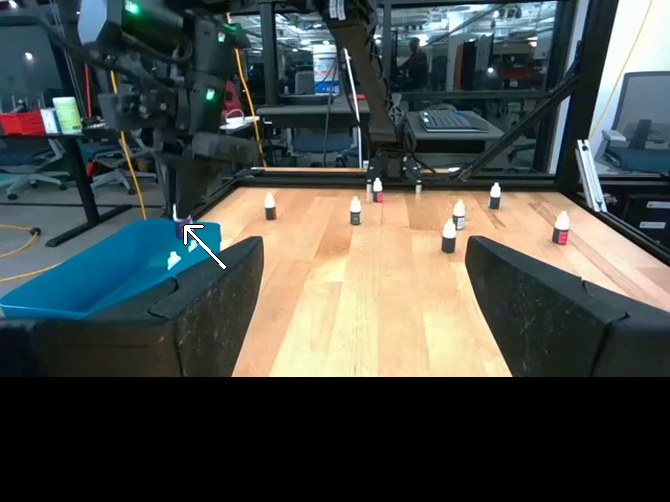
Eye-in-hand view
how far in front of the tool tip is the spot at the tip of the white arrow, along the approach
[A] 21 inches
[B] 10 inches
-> [B] 10 inches
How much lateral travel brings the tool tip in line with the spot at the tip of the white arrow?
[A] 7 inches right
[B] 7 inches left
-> [B] 7 inches left
